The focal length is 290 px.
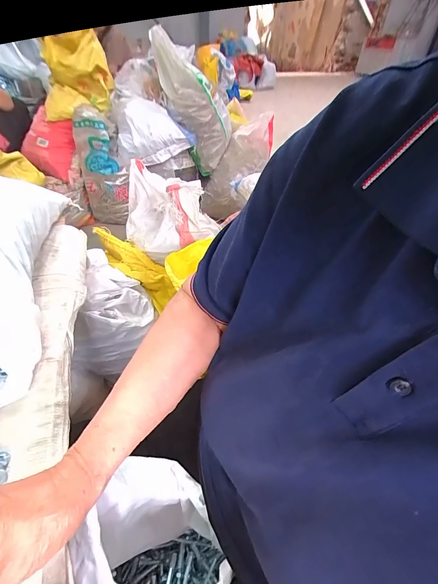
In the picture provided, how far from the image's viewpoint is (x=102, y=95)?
4.494 ft

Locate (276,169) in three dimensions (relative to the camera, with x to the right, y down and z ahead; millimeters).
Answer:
(47, -100, 237)

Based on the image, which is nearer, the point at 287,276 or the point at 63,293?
the point at 287,276

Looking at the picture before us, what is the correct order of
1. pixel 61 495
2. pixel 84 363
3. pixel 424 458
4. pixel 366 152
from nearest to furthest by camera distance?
1. pixel 424 458
2. pixel 366 152
3. pixel 61 495
4. pixel 84 363

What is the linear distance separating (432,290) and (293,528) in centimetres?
20.4

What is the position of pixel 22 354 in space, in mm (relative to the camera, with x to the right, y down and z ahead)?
(-282, 90, 419)

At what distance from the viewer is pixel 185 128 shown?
151.7 centimetres

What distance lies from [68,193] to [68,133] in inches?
10.96

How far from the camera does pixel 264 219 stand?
0.240 meters

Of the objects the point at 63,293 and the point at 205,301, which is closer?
the point at 205,301

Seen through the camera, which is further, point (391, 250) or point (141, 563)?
point (141, 563)

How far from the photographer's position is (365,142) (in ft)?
0.621

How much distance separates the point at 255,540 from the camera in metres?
0.266

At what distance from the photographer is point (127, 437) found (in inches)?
10.96

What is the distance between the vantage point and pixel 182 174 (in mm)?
1577

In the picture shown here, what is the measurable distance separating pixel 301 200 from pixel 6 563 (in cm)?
32.7

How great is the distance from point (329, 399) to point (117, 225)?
63.59 inches

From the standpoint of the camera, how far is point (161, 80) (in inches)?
56.99

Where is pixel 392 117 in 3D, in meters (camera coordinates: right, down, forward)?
(0.108, -0.108, 0.181)

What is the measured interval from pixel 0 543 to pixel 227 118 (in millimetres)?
1844

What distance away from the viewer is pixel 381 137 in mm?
184

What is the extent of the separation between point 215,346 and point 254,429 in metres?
0.122

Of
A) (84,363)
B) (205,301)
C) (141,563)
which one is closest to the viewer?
(205,301)
